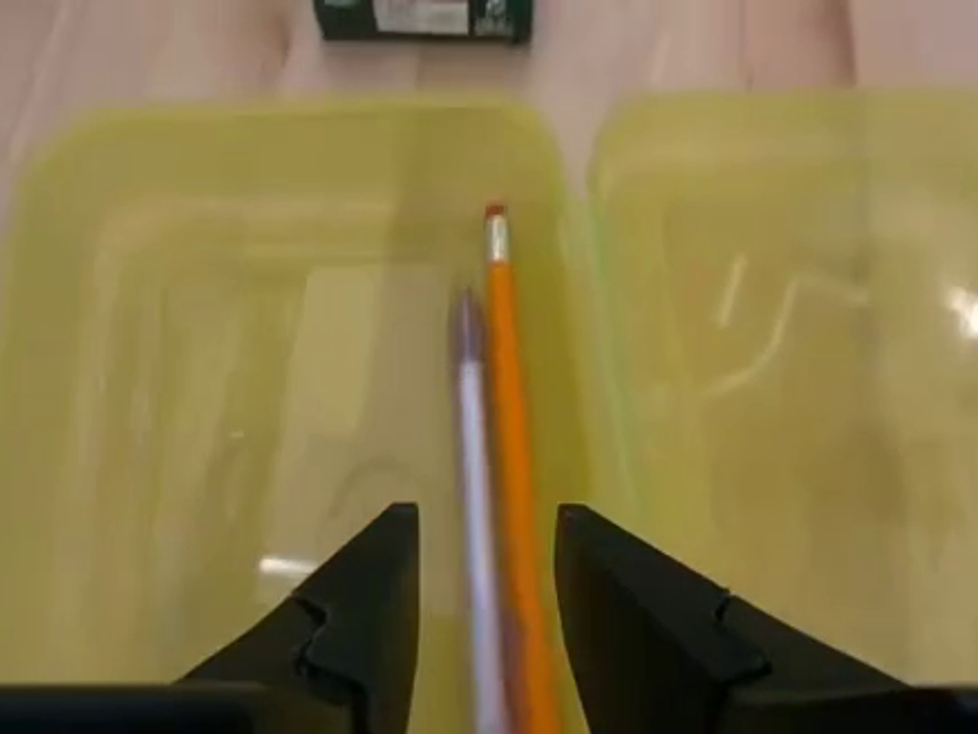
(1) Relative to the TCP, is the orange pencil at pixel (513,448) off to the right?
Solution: yes
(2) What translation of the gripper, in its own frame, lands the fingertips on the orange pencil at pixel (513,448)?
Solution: right 1.2 cm / down 2.2 cm / forward 8.1 cm
